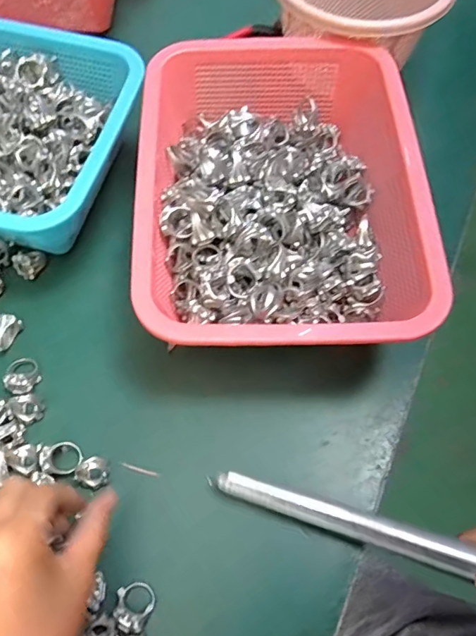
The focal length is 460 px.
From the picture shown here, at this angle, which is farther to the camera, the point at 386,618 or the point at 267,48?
the point at 267,48

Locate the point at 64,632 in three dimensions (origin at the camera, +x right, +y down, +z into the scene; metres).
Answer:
(-0.072, 0.131, 0.178)

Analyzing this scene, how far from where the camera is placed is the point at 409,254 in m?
0.324

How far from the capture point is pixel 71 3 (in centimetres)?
48.7

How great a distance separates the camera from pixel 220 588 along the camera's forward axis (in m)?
0.269

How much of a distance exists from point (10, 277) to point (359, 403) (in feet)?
0.942

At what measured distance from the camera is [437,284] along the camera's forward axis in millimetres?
289

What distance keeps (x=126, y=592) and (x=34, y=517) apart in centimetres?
10.6

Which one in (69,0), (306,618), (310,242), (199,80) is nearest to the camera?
(306,618)

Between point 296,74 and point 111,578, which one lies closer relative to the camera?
point 111,578

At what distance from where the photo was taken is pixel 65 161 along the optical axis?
0.362m

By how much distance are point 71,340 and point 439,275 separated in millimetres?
255

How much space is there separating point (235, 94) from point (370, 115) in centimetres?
12.1

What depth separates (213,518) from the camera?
287mm

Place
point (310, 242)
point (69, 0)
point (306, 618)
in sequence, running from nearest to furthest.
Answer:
1. point (306, 618)
2. point (310, 242)
3. point (69, 0)

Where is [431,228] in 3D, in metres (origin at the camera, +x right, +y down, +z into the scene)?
(0.124, -0.057, 0.312)

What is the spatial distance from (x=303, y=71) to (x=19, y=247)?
285mm

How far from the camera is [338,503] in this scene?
296mm

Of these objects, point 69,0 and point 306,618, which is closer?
point 306,618

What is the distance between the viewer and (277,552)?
280mm

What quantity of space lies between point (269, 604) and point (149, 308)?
0.192 metres

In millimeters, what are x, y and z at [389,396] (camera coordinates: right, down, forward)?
(108, 57, 336)

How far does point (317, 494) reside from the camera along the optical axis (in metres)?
0.297
